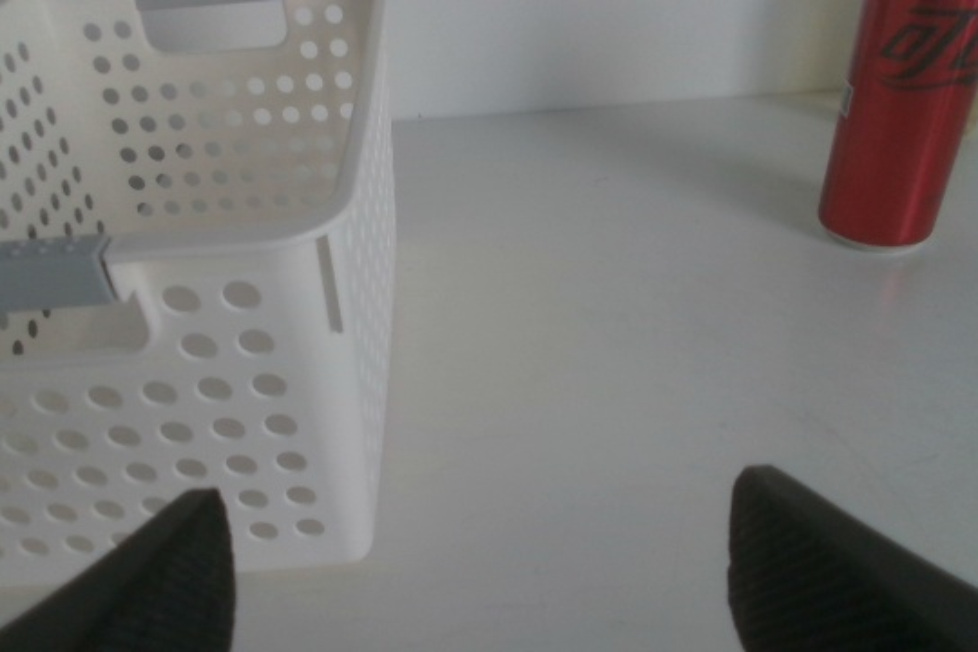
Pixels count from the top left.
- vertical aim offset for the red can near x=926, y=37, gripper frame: 0.06 m up
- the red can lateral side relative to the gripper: right
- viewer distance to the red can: 0.35 m
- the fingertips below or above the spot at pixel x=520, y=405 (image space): below
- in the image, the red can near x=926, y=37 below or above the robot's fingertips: above
